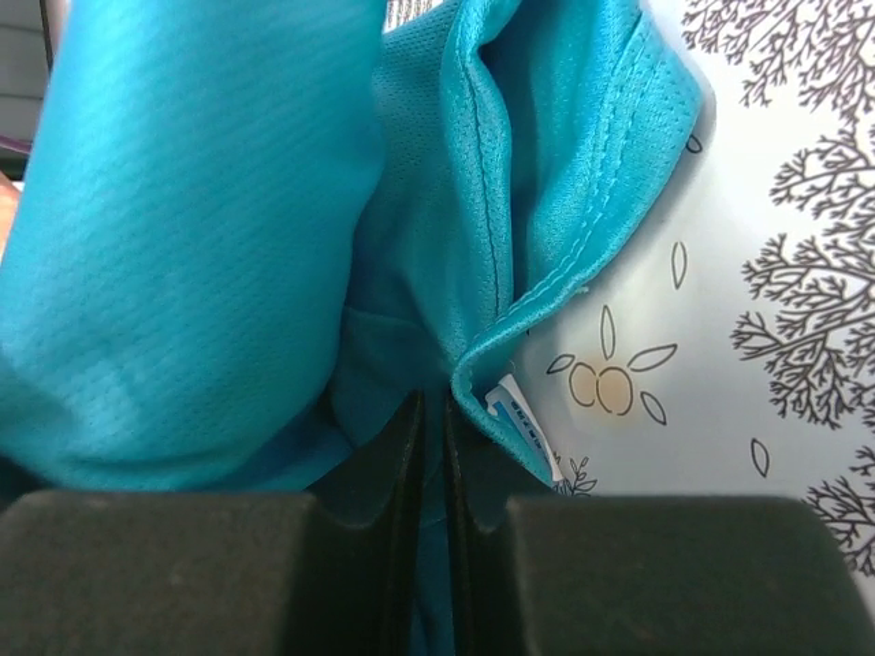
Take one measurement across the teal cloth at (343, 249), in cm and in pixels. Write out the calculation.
True size ≈ 8.3 cm
Opposite edges: (41, 124), (528, 327)
Size in pixels = √((528 - 41)² + (327 - 124)²) = 528 px
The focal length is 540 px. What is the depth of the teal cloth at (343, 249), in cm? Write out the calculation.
Depth = focal length · true size / size in pixels = 540 · 8.3 / 528 = 8.5 cm
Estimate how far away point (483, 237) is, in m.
0.108
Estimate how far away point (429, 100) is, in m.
0.115
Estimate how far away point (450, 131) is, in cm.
10.9
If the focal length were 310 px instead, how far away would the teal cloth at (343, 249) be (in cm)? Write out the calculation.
Depth = focal length · true size / size in pixels = 310 · 8.3 / 528 = 4.9 cm
